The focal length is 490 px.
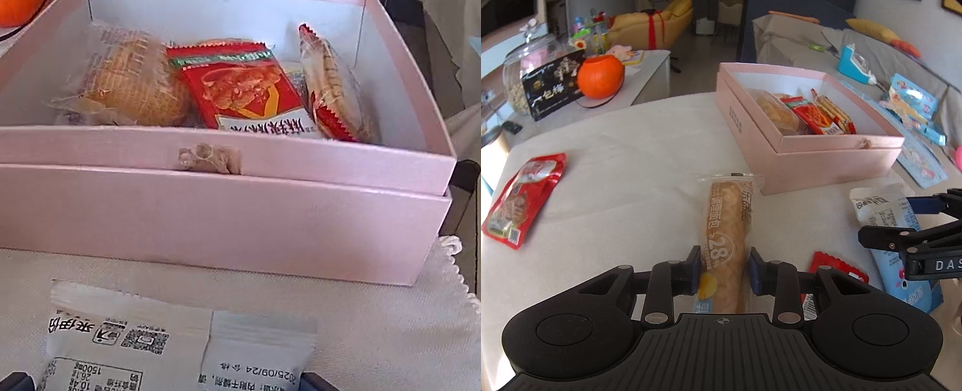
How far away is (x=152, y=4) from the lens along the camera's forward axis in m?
0.32

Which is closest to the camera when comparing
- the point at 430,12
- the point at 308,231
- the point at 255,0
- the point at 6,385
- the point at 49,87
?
the point at 6,385

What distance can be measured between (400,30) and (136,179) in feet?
6.26

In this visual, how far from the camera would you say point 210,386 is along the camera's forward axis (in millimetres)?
126

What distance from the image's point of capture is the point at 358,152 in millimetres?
160

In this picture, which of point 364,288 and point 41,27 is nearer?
point 364,288

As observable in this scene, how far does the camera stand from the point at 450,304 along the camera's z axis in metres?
0.19

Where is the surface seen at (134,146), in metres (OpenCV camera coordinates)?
(-0.036, -0.017, 0.165)

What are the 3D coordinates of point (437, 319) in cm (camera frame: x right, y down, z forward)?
(8.4, 4.8, 18.7)

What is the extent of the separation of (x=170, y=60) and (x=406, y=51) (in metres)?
0.13

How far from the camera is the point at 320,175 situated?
16.7 centimetres

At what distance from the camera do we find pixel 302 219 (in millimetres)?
179

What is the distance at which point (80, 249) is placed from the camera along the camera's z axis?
20.0 centimetres

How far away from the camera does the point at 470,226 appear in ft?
2.21

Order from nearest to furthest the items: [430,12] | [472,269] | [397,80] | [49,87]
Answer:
[397,80], [49,87], [472,269], [430,12]

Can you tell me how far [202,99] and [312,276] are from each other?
107 mm

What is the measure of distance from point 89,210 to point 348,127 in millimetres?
131

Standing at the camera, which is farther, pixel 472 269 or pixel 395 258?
pixel 472 269

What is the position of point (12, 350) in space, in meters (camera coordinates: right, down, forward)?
(-0.087, 0.059, 0.166)

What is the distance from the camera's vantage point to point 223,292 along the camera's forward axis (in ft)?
0.63

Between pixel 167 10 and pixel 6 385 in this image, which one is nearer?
pixel 6 385

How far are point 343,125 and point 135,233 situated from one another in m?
0.11

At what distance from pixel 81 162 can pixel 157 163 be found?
0.093ft
